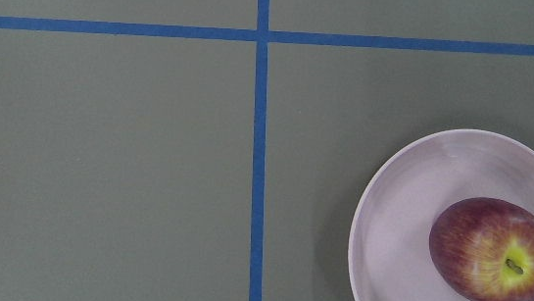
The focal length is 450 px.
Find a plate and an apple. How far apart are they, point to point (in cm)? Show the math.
Plate: at (393, 229), depth ≈ 37.5 cm
Apple: at (493, 254), depth ≈ 31.2 cm
Offset across the image ≈ 4.9 cm
Depth offset = 37.5 − 31.2 = 6.3 cm
Distance = √(offset across the image² + depth offset²) = √(4.9² + 6.3²) = 8.0 cm
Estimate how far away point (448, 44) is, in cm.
40.2
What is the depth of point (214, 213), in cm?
37.0
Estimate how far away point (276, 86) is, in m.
0.385
